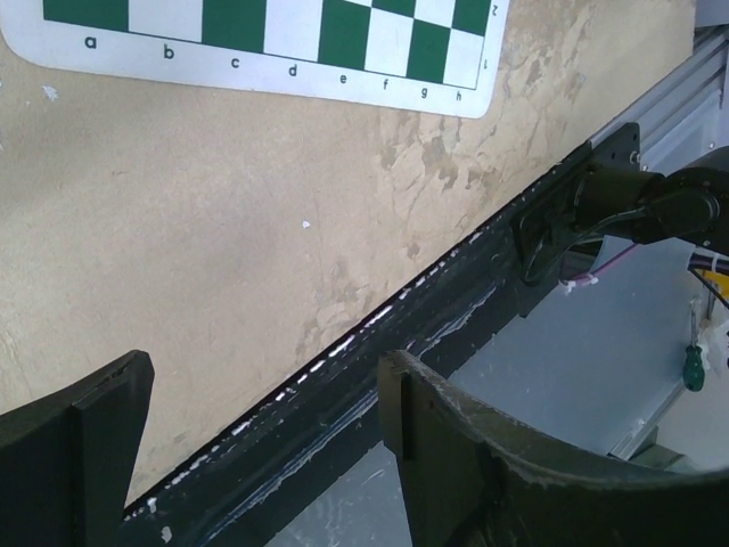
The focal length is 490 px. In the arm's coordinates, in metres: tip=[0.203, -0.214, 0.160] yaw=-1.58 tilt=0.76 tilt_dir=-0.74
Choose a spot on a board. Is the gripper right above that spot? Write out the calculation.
Board: at (401, 54)
Spot straight below the gripper: (135, 257)
Error right in the image ≈ 0.184 m
Error up in the image ≈ 0.117 m
Image right, in the arm's axes = (cos(yaw), sin(yaw)) = (cos(-1.58), sin(-1.58)) = (-0.009, -1.000)
Image up, in the arm's axes = (-sin(yaw), cos(yaw)) = (1.000, -0.009)
Move = error right × image right + error up × image up = 0.184 × (-0.009, -1.000) + 0.117 × (1.000, -0.009) = (0.115, -0.185) m
Goal = tip + move = (0.203, -0.214) + (0.115, -0.185) = (0.318, -0.399) m
Distance to move = √(0.115² + (-0.185)²) = 0.218 m
Lined up (within 0.02 m)? 0.218 ≥ 0.02, so no
